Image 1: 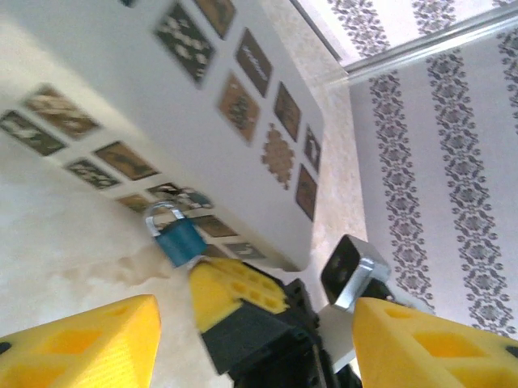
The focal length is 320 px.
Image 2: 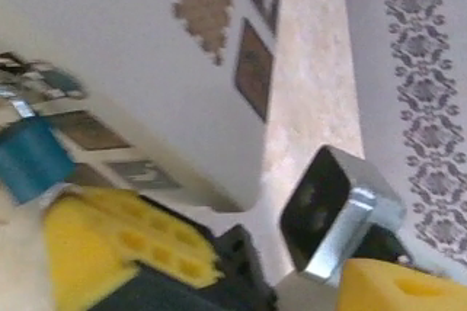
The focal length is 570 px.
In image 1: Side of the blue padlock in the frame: left.
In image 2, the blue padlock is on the left.
